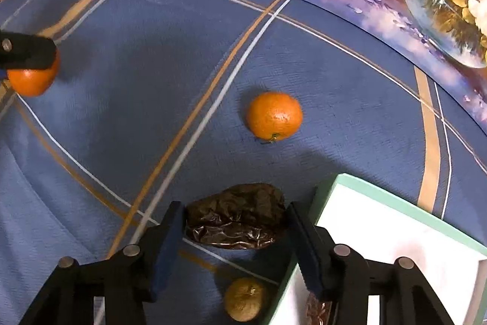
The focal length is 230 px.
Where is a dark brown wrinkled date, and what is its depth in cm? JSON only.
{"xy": [235, 218], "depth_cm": 11.3}
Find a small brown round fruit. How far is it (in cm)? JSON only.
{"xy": [245, 299], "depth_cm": 10.2}
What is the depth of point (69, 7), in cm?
20.4
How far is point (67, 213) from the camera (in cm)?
12.3
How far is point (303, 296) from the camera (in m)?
0.119
